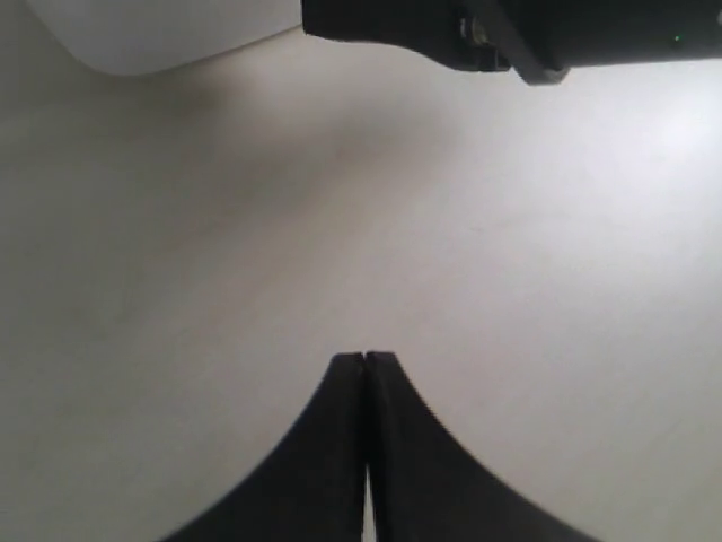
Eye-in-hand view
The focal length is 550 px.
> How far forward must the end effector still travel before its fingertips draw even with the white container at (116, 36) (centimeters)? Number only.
11.4
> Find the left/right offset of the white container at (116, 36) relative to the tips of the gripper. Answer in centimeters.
left by 8.9
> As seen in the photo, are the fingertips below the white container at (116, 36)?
yes
